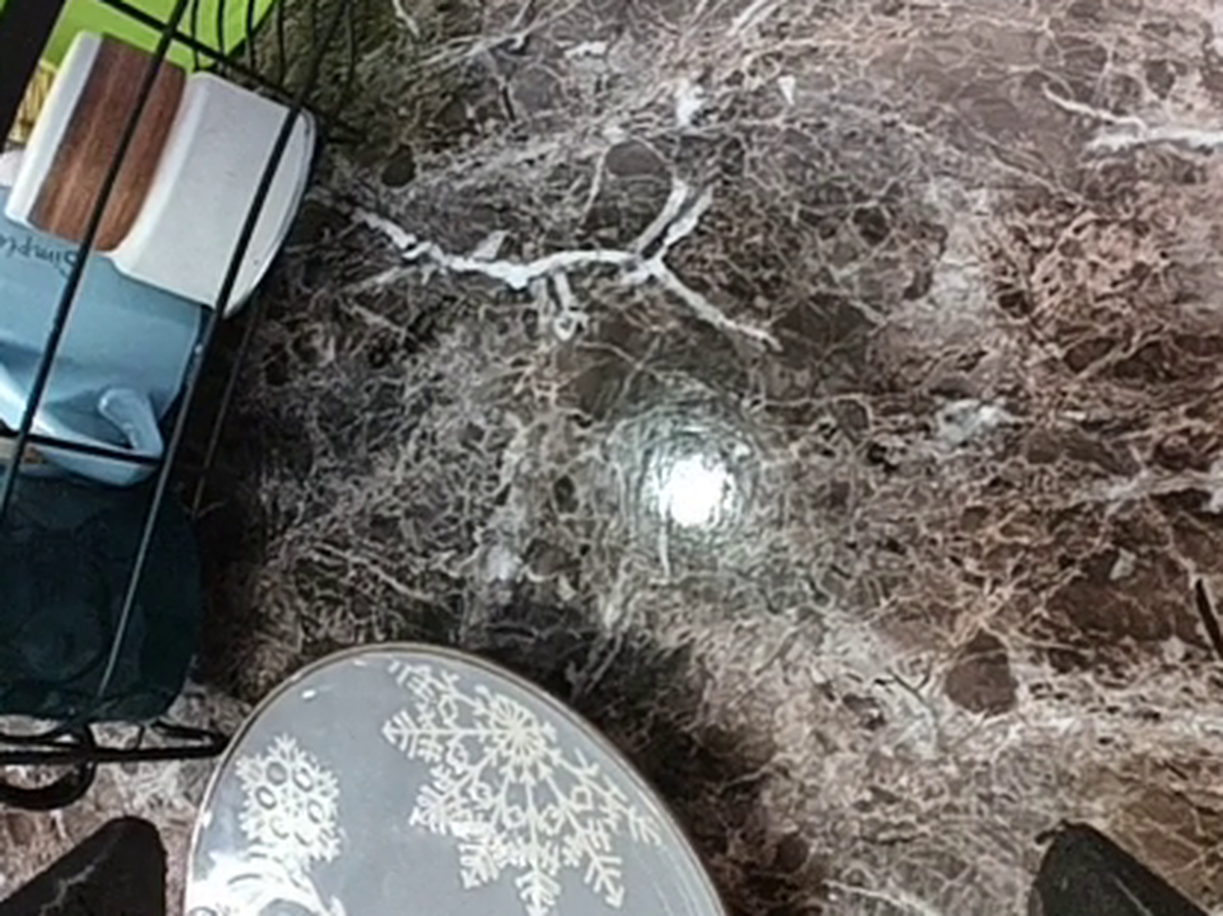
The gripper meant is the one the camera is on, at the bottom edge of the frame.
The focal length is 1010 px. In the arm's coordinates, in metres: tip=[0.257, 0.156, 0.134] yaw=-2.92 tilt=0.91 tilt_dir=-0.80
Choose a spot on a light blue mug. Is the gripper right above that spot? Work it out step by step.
Light blue mug: pixel (131, 335)
Where the gripper would land: (941, 776)
Error right in the image ≈ -0.249 m
Error up in the image ≈ 0.135 m
Image right, in the arm's axes = (cos(yaw), sin(yaw)) = (cos(-2.92), sin(-2.92)) = (-0.976, -0.220)
Image up, in the arm's axes = (-sin(yaw), cos(yaw)) = (0.220, -0.976)
Move = error right × image right + error up × image up = -0.249 × (-0.976, -0.220) + 0.135 × (0.220, -0.976) = (0.273, -0.077) m
New position = tip + move = (0.257, 0.156) + (0.273, -0.077) = (0.530, 0.079) m
Length of the move = √(0.273² + (-0.077)²) = 0.284 m
Lined up (within 0.02 m)? 0.284 ≥ 0.02, so no
